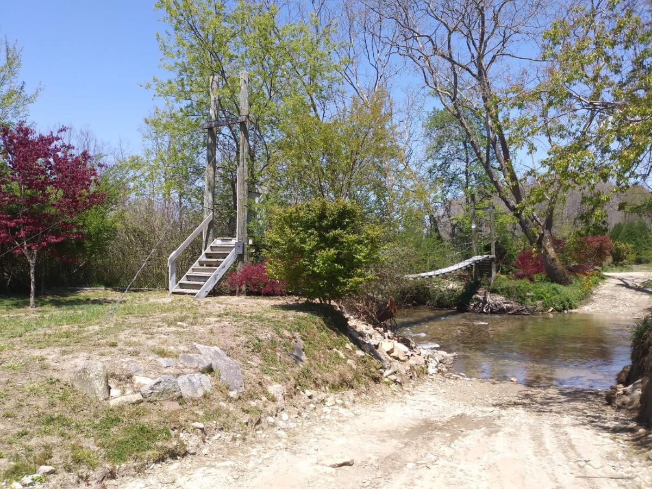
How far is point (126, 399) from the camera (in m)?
4.938
